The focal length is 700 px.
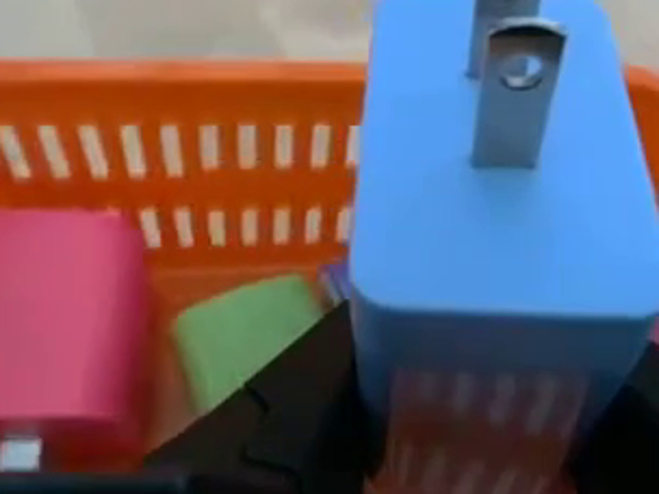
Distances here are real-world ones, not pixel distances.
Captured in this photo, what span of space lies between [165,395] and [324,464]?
89 millimetres

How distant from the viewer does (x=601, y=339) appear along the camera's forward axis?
0.06 m

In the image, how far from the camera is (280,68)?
0.404ft

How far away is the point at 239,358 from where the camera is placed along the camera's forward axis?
13.3 cm

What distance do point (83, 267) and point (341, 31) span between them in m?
0.11

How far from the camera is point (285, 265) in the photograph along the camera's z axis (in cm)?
16.6

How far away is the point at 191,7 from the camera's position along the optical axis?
204mm

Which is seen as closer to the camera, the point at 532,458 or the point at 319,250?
the point at 532,458

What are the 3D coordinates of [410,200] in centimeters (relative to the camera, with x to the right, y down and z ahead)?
(0.8, -0.4, 6.4)

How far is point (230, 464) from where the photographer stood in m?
0.06

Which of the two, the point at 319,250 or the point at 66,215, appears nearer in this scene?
the point at 66,215

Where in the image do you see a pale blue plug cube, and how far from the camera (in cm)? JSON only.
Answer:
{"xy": [499, 226], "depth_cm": 6.2}

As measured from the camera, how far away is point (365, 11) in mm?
209

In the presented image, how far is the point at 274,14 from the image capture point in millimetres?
206

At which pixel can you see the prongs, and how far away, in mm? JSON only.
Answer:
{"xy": [512, 128], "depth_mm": 63}

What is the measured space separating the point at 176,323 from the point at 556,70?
0.10 metres

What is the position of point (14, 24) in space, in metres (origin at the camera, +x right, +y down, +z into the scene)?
(-0.086, -0.061, 0.195)

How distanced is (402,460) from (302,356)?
0.056ft

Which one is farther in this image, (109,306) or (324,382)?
(109,306)
